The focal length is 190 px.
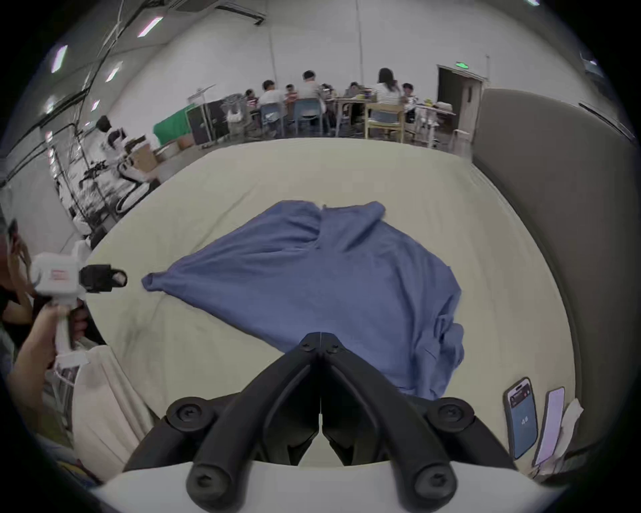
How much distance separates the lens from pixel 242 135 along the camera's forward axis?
3.260 metres

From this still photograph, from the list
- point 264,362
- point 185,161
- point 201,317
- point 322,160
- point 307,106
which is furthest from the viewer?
point 185,161

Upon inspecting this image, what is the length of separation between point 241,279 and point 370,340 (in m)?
0.257

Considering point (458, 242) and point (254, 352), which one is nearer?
point (254, 352)

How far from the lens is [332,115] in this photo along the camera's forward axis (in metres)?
2.857

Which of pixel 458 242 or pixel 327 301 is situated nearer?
pixel 327 301

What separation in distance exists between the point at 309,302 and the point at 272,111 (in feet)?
12.248

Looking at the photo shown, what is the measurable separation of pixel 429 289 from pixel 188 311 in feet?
1.525

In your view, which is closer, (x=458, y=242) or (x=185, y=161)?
(x=458, y=242)

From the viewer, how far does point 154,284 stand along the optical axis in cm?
34.9

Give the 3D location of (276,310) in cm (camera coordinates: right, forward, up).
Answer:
(-7.2, 29.9, -8.7)

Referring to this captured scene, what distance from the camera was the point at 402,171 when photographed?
0.668 meters

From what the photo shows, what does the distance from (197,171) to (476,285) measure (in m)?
1.399

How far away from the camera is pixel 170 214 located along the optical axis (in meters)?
0.596

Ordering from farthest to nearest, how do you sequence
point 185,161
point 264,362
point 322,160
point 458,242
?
point 185,161
point 322,160
point 458,242
point 264,362

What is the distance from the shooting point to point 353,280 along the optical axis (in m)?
0.340

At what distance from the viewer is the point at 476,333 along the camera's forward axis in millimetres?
239

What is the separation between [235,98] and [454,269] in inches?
161.99

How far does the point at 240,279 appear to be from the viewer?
1.141 feet

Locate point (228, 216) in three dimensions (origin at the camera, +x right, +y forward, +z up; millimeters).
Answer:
(-274, 521, 120)

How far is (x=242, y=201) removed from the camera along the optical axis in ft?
1.886

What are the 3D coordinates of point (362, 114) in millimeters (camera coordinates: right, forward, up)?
(961, 3495, 3261)

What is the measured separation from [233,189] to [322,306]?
1.935 ft
